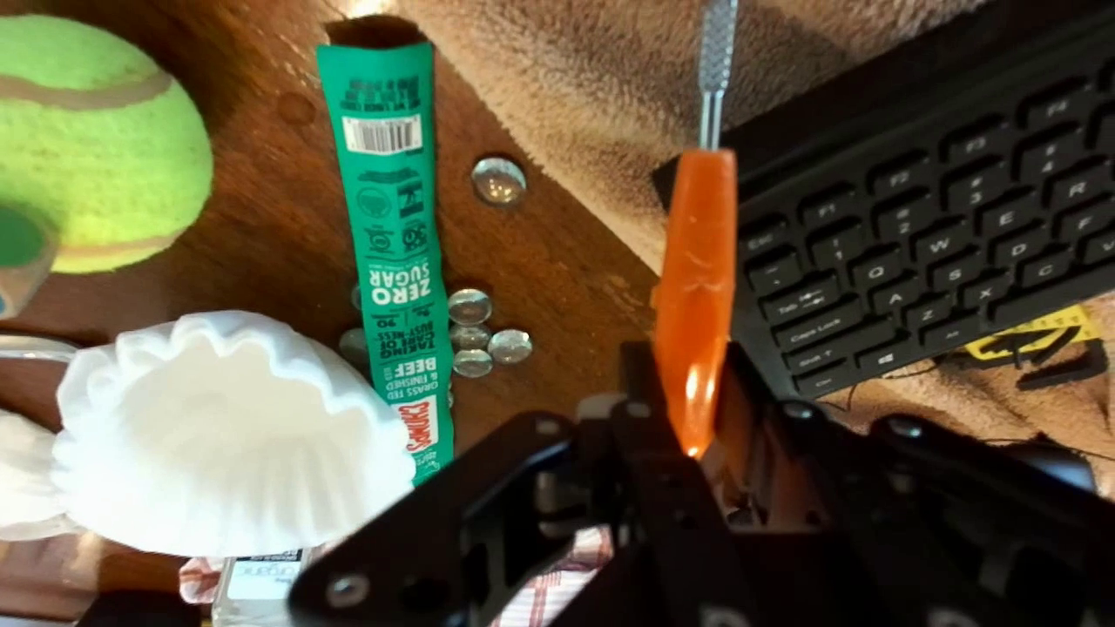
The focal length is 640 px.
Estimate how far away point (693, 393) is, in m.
0.153
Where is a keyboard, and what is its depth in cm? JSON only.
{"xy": [907, 234], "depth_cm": 18.8}
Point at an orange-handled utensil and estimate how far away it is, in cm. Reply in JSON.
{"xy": [704, 219], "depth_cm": 14.9}
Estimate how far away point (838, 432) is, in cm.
12.1
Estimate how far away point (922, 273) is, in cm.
20.6
